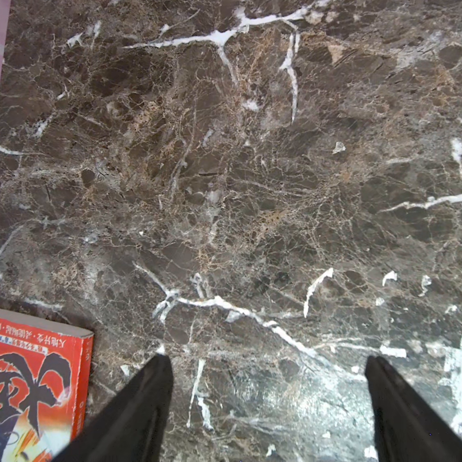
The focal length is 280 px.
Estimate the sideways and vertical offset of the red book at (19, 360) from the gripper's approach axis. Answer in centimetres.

Left 22.7 cm, down 13.8 cm.

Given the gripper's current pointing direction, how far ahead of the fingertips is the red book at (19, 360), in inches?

Approx. 4.2 in.

